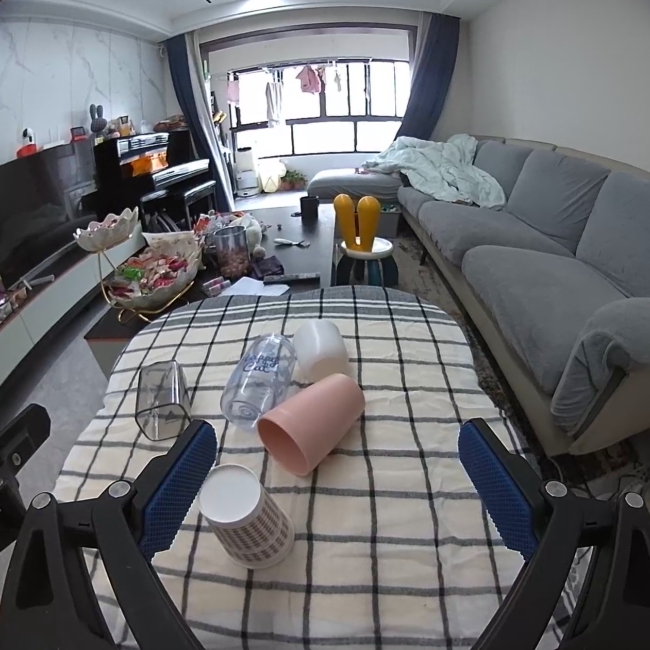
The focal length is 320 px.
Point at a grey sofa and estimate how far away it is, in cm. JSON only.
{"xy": [565, 269], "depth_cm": 94.1}
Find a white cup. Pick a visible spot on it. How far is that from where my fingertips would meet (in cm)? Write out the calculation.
Where the fingertips would meet: at (339, 422), depth ≈ 12.9 cm
White cup: at (320, 349), depth ≈ 41.0 cm
Ahead = object depth − fingertip depth = 41.0 − 12.9 = 28.1 cm
Right of the fingertips ≈ -2.3 cm
Down from the fingertips ≈ -1.8 cm
Total distance = √(ahead² + right² + down²) = √(28.1² + (-2.3)² + (-1.8)²) = 28.3 cm
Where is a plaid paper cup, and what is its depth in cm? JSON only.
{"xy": [248, 519], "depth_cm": 19.3}
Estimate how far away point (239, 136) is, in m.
4.053
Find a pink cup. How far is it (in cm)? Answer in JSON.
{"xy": [312, 423], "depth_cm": 30.2}
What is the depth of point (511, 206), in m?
1.640
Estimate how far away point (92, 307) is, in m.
1.732
